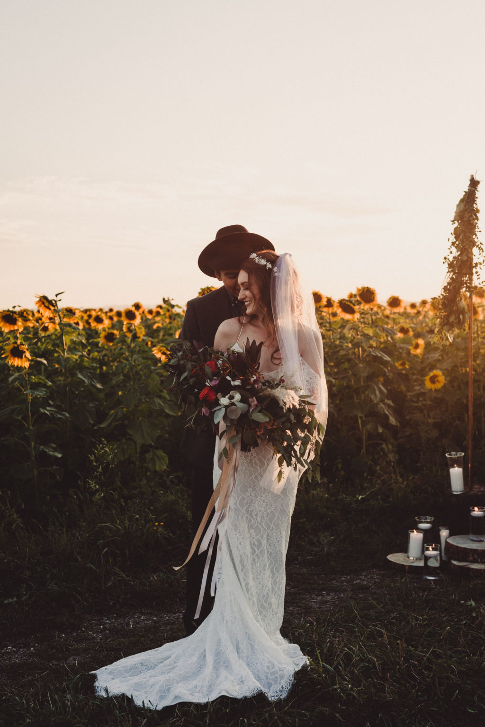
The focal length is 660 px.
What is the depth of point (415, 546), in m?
4.875
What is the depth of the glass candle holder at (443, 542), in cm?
503.1
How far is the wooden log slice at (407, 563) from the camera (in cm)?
482.8
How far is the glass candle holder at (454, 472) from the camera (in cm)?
524.2
